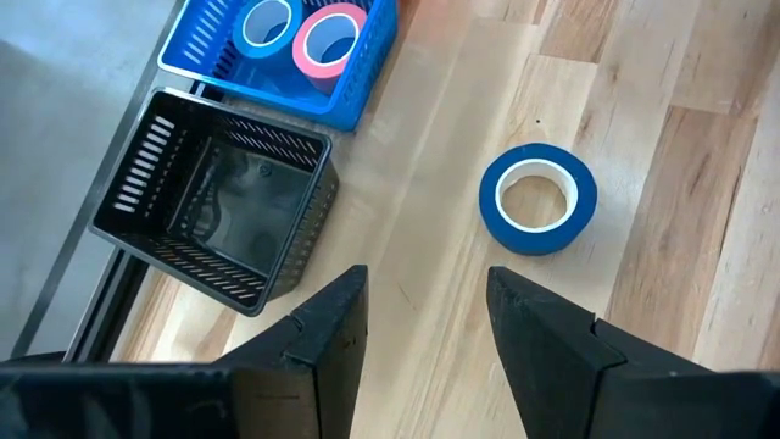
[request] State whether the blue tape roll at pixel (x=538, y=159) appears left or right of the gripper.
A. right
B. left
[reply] A
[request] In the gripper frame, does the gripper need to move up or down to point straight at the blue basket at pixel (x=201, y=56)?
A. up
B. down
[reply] A
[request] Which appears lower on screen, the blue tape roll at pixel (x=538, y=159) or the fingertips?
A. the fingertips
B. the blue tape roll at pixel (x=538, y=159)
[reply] A
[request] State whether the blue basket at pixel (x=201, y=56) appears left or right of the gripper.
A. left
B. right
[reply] A
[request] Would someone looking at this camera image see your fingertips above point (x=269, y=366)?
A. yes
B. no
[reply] A
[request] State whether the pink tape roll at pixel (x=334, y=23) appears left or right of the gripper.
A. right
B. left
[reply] B
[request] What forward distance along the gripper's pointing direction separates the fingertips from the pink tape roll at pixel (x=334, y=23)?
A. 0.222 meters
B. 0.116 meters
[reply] A
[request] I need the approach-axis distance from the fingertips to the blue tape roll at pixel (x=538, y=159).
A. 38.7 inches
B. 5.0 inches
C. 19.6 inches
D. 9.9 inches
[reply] B
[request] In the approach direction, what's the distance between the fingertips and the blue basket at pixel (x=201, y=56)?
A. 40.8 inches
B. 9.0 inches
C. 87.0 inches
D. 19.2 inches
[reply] B
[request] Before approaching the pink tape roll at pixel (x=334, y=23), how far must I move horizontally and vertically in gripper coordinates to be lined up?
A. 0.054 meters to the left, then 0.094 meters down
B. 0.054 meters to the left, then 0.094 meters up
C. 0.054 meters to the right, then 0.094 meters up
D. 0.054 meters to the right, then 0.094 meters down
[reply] B
